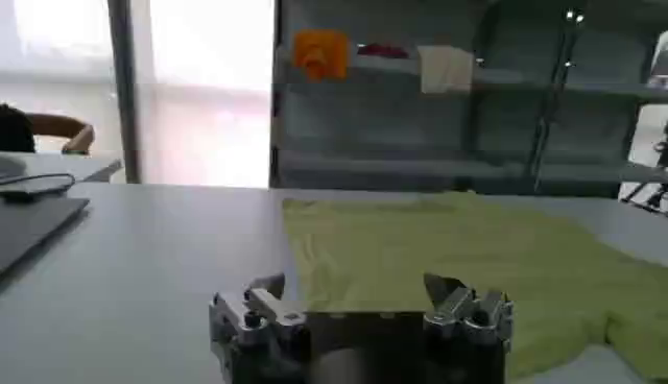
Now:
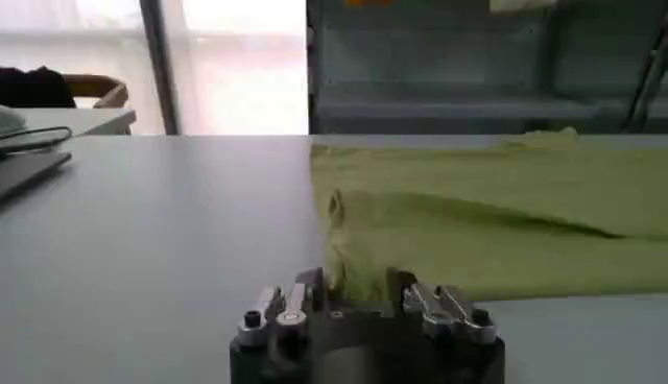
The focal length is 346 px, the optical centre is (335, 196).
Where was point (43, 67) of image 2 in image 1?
[4, 105]
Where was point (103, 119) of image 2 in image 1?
[98, 167]
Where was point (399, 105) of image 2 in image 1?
[349, 161]
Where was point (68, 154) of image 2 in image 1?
[86, 200]
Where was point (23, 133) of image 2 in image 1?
[28, 178]
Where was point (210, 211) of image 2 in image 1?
[212, 247]
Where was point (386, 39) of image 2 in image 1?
[339, 103]
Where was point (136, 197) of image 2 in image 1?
[152, 236]
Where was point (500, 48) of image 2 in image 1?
[433, 116]
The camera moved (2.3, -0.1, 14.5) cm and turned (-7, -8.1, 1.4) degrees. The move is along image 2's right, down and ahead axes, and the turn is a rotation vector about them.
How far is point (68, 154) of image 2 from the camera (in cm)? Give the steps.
In image 1: (86, 200)
Lens distortion: small
Without the rotation = (86, 200) rotated by (7, 8.1, -1.4) degrees = (153, 164)
Shift in x = 153 - 68 = 85 px
Pixels from centre = 153 - 335 = -182 px
Depth = (focal length * move right - pixels from centre * move ahead) / shift = (346 * 2.3 - (-182) * 14.5) / 85 = (795.8 - (-2639)) / 85 = 3434.8 / 85 = 40.4 cm
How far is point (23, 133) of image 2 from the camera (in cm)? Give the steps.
In image 1: (28, 178)
Lens distortion: small
Without the rotation = (28, 178) rotated by (7, 8.1, -1.4) degrees = (102, 146)
Shift in x = 102 - 23 = 79 px
Pixels from centre = 102 - 335 = -233 px
Depth = (focal length * move right - pixels from centre * move ahead) / shift = (346 * 2.3 - (-233) * 14.5) / 79 = (795.8 - (-3378.5)) / 79 = 4174.3 / 79 = 52.8 cm
